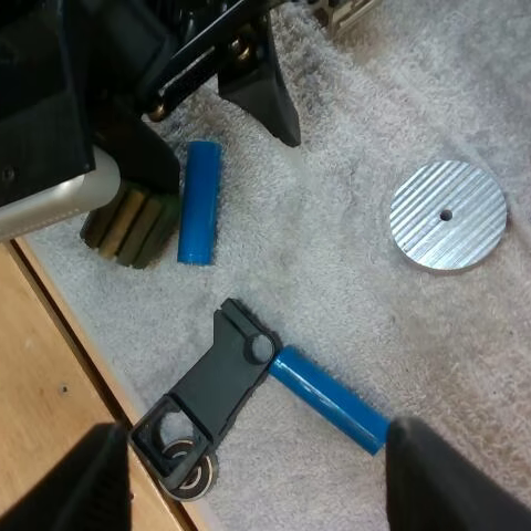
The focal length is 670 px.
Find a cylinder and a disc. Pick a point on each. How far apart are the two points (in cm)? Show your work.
Cylinder: pixel (200, 201), depth: about 35.1 cm
Disc: pixel (446, 216), depth: about 30.3 cm
Gap in the image plane: about 11.2 cm
Depth gap = 35.1 - 30.3 = 4.8 cm
Distance = sqrt(gap in the image plane^2 + depth gap^2) = sqrt(11.2^2 + 4.8^2) = 12.2 cm
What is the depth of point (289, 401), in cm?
34.4
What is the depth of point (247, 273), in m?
0.36
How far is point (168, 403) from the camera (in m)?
0.35
